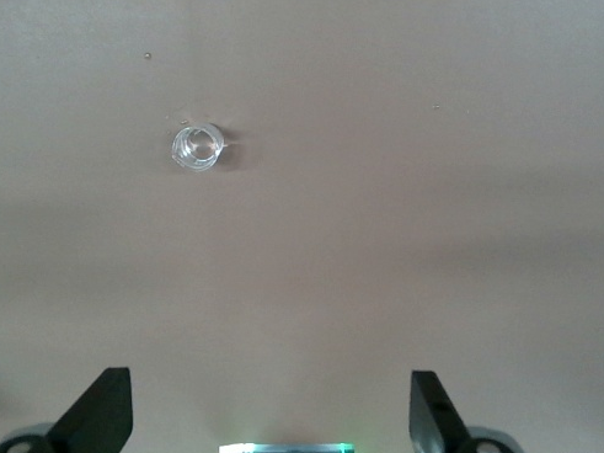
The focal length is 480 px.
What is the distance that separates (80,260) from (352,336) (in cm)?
37.3

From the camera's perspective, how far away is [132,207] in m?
0.596

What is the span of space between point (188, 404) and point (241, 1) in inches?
21.32

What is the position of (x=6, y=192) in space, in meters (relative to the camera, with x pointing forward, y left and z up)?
(0.595, 0.370, 0.043)

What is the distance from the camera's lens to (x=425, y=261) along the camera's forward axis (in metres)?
0.611

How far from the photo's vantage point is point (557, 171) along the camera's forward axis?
56.8 cm

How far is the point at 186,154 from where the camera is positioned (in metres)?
0.572

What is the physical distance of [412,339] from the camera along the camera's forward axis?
25.56 inches

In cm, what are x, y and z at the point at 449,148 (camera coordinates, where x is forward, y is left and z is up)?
(56.2, -17.6, 9.3)

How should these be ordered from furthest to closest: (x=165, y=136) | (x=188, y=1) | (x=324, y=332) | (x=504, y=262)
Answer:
(x=324, y=332) → (x=504, y=262) → (x=165, y=136) → (x=188, y=1)

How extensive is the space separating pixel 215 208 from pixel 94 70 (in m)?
0.213

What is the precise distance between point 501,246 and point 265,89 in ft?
1.159

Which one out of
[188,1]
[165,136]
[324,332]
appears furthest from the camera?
[324,332]

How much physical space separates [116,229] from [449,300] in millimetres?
441

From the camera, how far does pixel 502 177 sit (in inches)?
22.53

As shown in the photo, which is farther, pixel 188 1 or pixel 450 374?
pixel 450 374

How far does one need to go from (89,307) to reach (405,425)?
474mm

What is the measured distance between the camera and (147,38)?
0.530 metres

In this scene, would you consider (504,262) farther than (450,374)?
No

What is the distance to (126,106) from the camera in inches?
21.87

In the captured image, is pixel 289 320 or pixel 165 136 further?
pixel 289 320

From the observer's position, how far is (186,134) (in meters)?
0.564

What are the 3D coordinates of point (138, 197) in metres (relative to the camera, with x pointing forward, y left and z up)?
(0.592, 0.203, 0.036)
